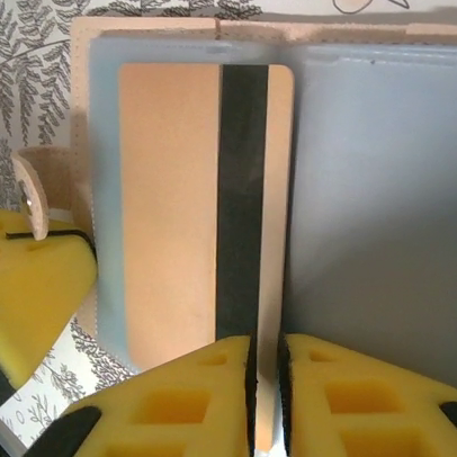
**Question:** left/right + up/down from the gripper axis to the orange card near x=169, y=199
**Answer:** Left: 2.3 centimetres, then up: 2.4 centimetres

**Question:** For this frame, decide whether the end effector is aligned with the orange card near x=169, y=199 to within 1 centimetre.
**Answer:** No

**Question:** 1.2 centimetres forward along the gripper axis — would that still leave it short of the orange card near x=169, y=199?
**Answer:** Yes

